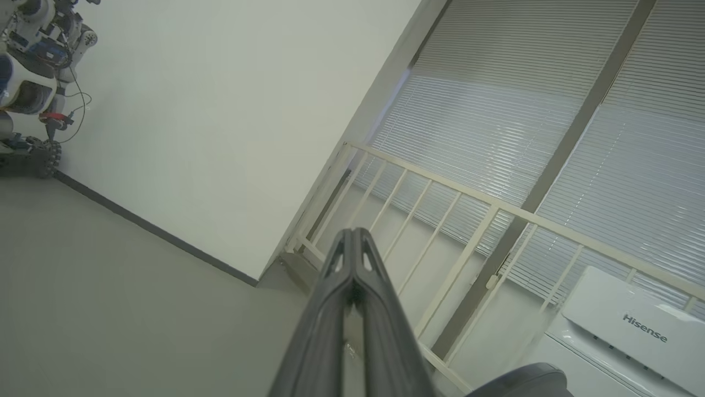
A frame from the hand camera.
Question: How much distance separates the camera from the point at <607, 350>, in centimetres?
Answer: 39.9

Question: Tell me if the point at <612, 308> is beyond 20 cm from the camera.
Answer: yes

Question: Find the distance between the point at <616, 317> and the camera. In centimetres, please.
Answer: 39.8

